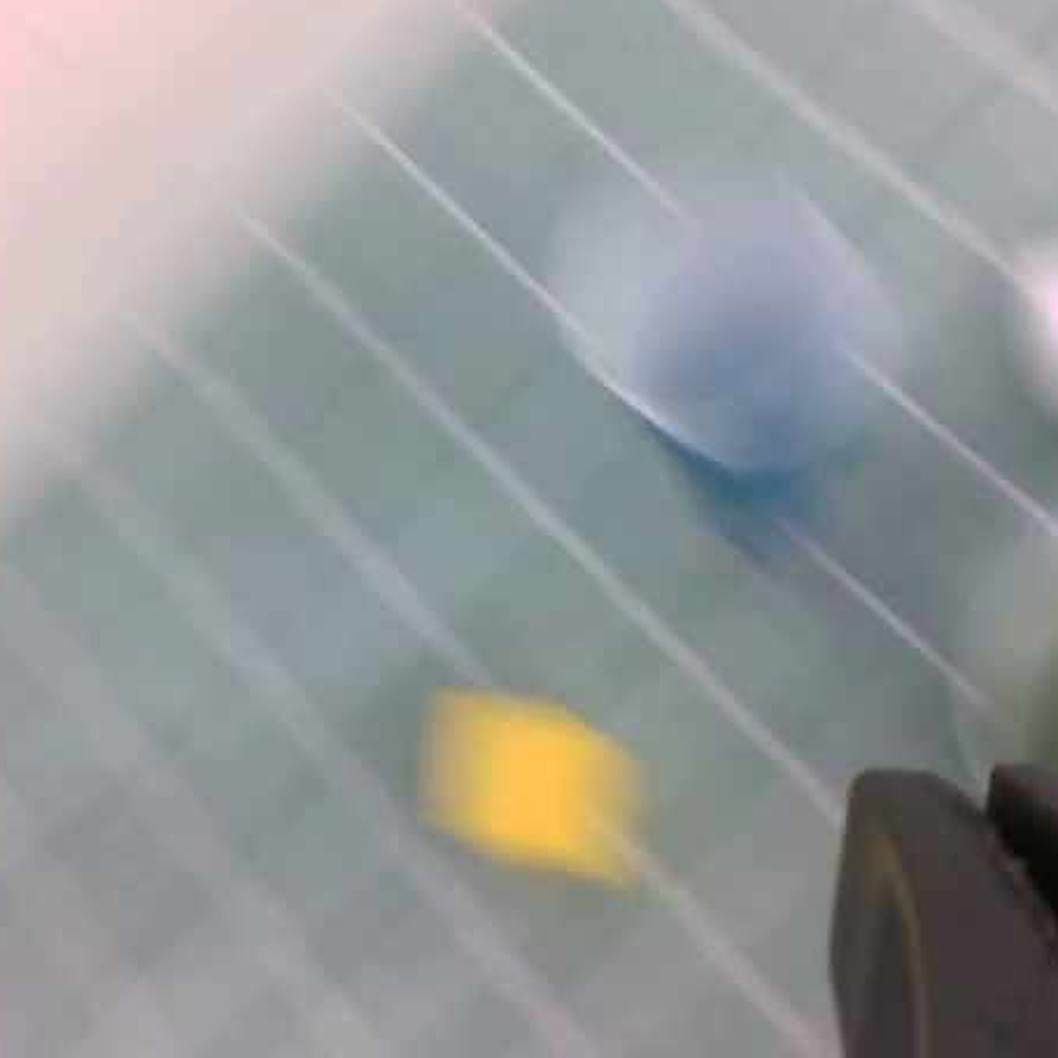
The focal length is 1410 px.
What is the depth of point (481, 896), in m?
0.430
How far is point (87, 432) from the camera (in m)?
0.500
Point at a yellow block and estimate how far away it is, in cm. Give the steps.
Position in the image: (527, 784)
Opposite edges: (426, 761), (636, 803)
Size in pixels = sqrt((636 - 426)^2 + (803 - 761)^2) = 214 px
Real size: about 6.7 cm
Depth = focal length * real size / size in pixels = 1410 * 6.7 / 214 = 44.1 cm
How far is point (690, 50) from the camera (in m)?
0.504
